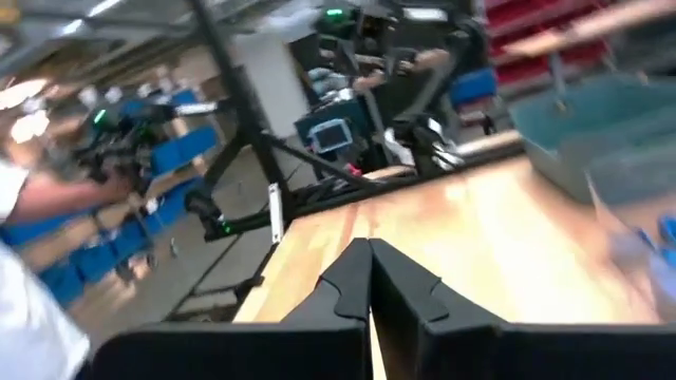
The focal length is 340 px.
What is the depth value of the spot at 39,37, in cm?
338.3 cm
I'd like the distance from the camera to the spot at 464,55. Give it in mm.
753 mm
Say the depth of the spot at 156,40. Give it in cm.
418.0 cm
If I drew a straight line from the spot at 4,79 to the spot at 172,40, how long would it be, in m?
1.732 m
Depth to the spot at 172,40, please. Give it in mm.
4328 mm
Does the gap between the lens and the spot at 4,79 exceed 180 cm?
yes
